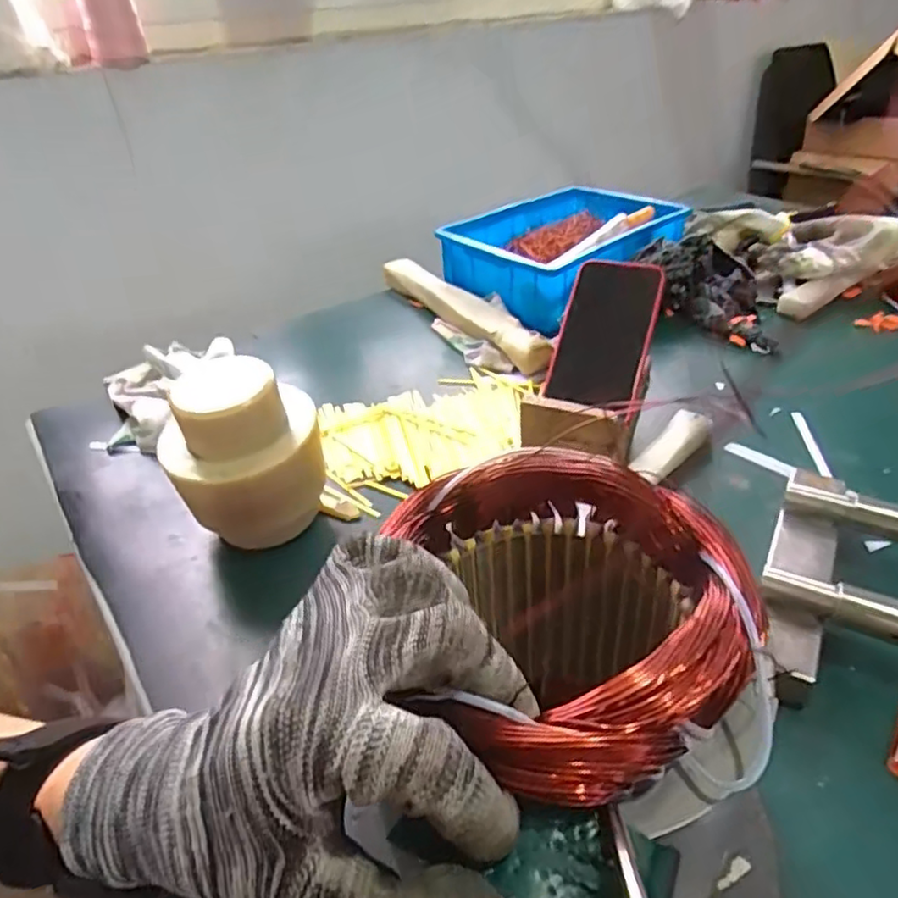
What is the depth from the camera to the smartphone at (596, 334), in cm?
63.5
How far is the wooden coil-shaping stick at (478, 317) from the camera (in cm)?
79.3
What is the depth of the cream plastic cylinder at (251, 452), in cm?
48.2
